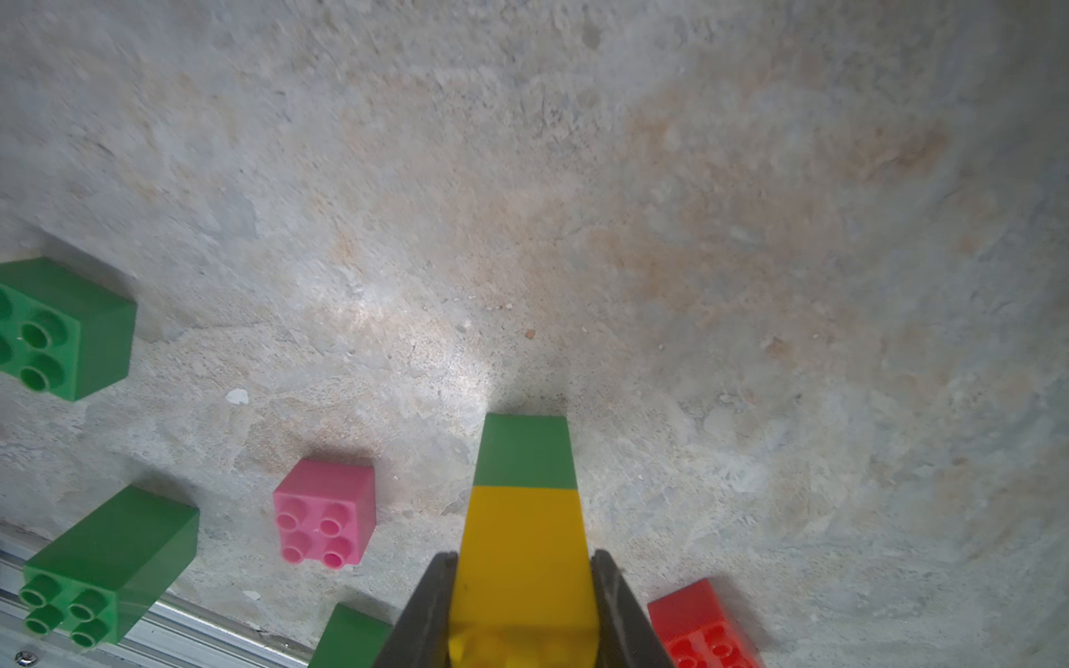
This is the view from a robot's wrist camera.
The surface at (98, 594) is 0.029 metres above the floor.
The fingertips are 0.051 metres off the floor.
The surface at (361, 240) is 0.000 metres above the floor.
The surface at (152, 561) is 0.016 metres above the floor.
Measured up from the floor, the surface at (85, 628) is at 0.034 metres.
